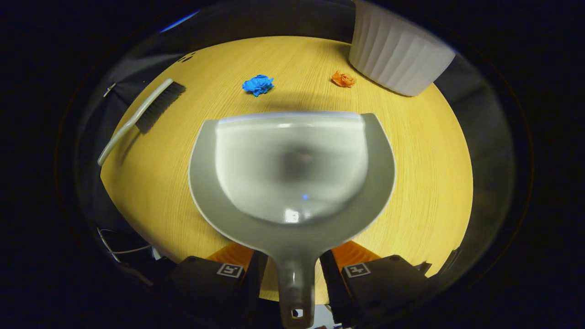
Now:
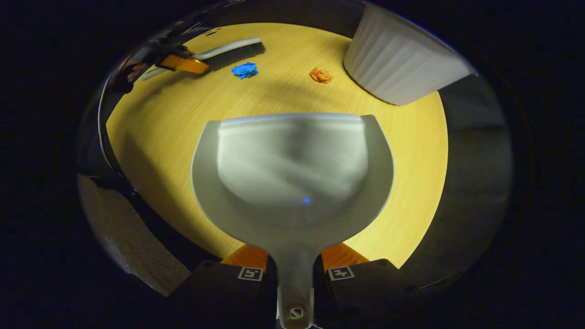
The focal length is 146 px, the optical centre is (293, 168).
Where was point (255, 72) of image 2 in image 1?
[271, 85]
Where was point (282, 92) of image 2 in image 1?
[314, 103]
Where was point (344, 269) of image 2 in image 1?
on the gripper
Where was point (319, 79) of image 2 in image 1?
[344, 84]
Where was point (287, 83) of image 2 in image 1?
[313, 92]
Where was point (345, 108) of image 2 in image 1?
[380, 109]
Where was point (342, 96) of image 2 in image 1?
[370, 97]
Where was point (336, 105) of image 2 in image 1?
[371, 108]
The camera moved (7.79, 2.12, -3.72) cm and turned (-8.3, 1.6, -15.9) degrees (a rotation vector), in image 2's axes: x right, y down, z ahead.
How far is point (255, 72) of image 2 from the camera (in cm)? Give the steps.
Same point in image 1: (271, 85)
Lens distortion: too large to triangulate
Depth by eye: about 21.2 cm
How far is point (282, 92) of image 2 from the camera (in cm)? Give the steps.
Same point in image 1: (314, 103)
Lens distortion: too large to triangulate
Depth by eye: about 21.8 cm
